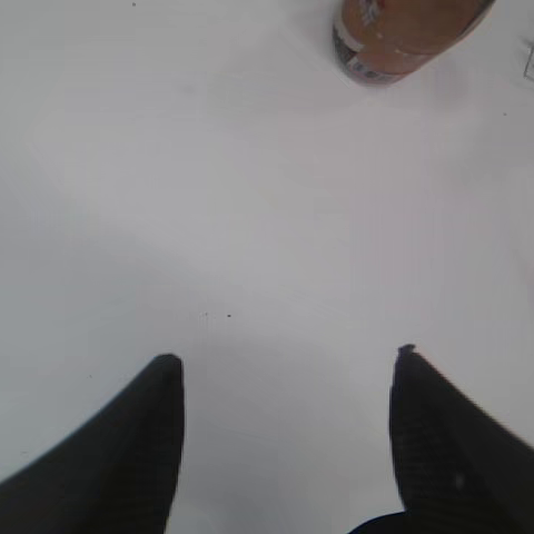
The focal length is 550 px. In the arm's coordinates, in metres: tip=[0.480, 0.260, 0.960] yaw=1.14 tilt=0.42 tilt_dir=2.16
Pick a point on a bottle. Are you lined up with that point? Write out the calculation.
Bottle: pixel (403, 40)
Where the gripper would land: (205, 298)
Gap right in the image ~ 0.087 m
Gap up in the image ~ 0.129 m
Image right, in the arm's axes = (cos(yaw), sin(yaw)) = (cos(1.14), sin(1.14)) = (0.418, 0.909)
Image up, in the arm's axes = (-sin(yaw), cos(yaw)) = (-0.909, 0.418)
Move = gap right * image right + gap up * image up = 0.087 * (0.418, 0.909) + 0.129 * (-0.909, 0.418) = (-0.081, 0.133) m
Target = tip + move = (0.480, 0.260) + (-0.081, 0.133) = (0.399, 0.393) m
Length of the move = sqrt((-0.081)**2 + 0.133**2) = 0.156 m
Lined up (within 0.02 m)? 0.156 >= 0.02, so no
